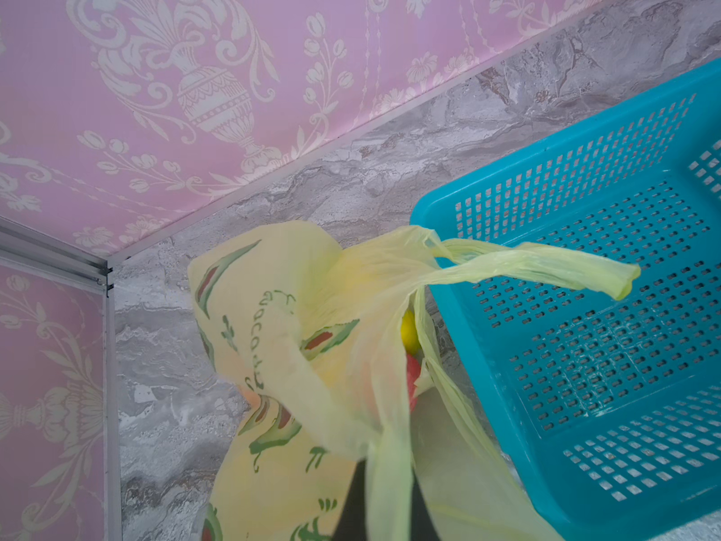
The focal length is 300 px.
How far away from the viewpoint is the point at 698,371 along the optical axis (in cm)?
25.5

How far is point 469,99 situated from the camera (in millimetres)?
439

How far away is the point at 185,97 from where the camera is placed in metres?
0.381

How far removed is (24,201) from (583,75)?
763 millimetres

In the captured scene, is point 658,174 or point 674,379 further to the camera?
point 658,174

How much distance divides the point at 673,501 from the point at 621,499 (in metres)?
0.027

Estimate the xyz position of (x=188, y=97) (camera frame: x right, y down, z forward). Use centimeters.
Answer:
(-20.5, -19.5, 38.2)

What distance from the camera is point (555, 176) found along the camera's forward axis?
28.5 cm

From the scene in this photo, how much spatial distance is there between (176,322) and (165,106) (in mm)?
255

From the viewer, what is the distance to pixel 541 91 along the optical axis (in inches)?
16.17

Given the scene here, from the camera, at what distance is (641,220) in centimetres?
31.6

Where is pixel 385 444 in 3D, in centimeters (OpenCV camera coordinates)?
(0.7, 4.3, 8.1)

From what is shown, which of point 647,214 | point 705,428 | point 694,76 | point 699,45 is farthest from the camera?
point 699,45

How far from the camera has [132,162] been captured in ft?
1.393

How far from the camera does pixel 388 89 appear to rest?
45.9cm

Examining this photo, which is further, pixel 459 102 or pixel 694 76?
pixel 459 102

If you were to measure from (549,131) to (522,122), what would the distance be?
0.122 feet

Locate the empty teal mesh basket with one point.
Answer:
(565, 133)
